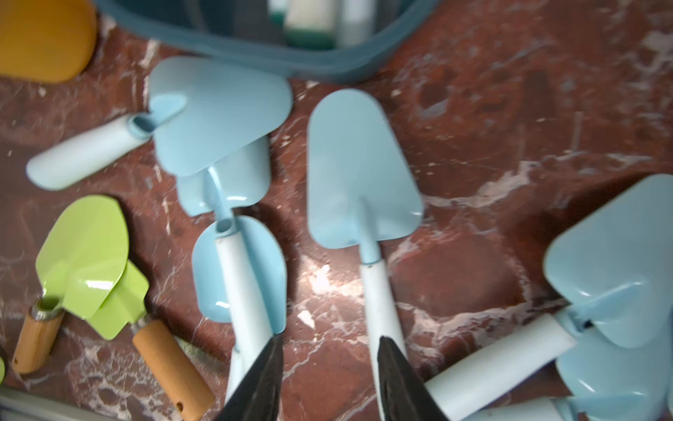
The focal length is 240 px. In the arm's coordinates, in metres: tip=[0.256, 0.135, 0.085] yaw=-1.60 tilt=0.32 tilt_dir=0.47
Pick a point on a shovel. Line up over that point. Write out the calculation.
Shovel: pixel (122, 309)
Where the gripper would land: (349, 264)
Gap right in the image ≈ -0.194 m
Gap up in the image ≈ -0.047 m
Image right, in the arm's axes = (cos(yaw), sin(yaw)) = (cos(-1.60), sin(-1.60)) = (-0.029, -1.000)
Image up, in the arm's axes = (-sin(yaw), cos(yaw)) = (1.000, -0.029)
Move = gap right × image right + gap up × image up = -0.194 × (-0.029, -1.000) + (-0.047) × (1.000, -0.029) = (-0.041, 0.195) m
Goal = tip + move = (0.256, 0.135) + (-0.041, 0.195) = (0.215, 0.330) m
Length of the move = √((-0.041)² + 0.195²) = 0.199 m
Lined up before the move (within 0.02 m)? 0.199 ≥ 0.02, so no
